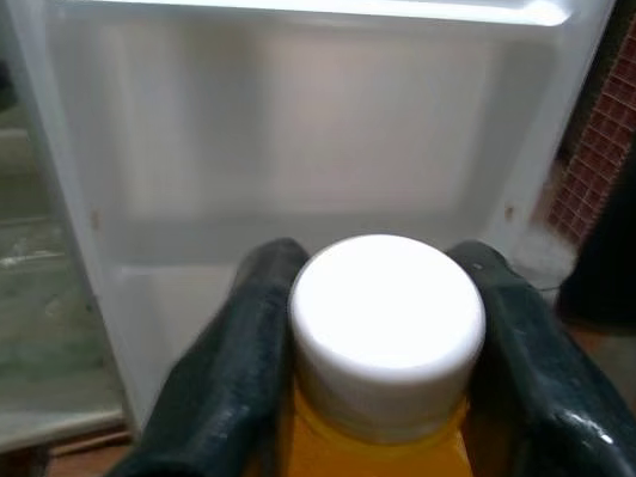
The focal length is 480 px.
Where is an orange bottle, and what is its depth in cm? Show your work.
Location: (386, 315)
Edges: (297, 379), (466, 379)
Span in the image = 466 − 297 = 169 px
Real span ≈ 2.4 cm
Depth = focal length × real span ÷ span in the image = 480 × 2.4 ÷ 169 = 6.8 cm
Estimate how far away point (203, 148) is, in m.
0.392
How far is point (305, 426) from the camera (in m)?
0.075
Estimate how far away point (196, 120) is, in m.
0.376
